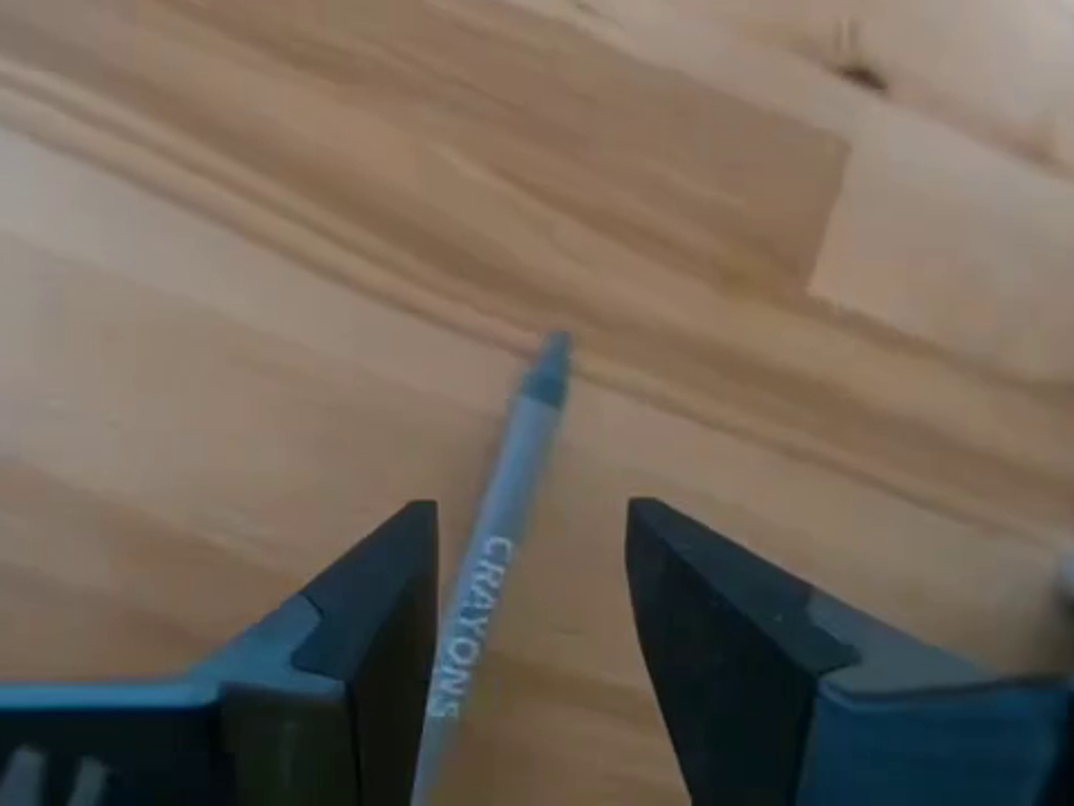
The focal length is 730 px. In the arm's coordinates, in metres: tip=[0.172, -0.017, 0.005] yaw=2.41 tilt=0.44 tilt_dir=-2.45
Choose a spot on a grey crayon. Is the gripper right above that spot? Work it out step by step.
Grey crayon: pixel (495, 540)
Going straight down, the gripper lands at: (523, 515)
Offset right in the picture ≈ -0.005 m
Offset up in the picture ≈ -0.005 m
Picture right, in the arm's axes = (cos(yaw), sin(yaw)) = (cos(2.41), sin(2.41)) = (-0.744, 0.668)
Picture up, in the arm's axes = (-sin(yaw), cos(yaw)) = (-0.668, -0.744)
Move = offset right × picture right + offset up × picture up = -0.005 × (-0.744, 0.668) + (-0.005) × (-0.668, -0.744) = (0.007, 0.000) m
Goal = tip + move = (0.172, -0.017) + (0.007, 0.000) = (0.179, -0.017) m
Distance to move = √(0.007² + 0.000²) = 0.007 m
Lined up (within 0.02 m)? 0.007 < 0.02, so yes
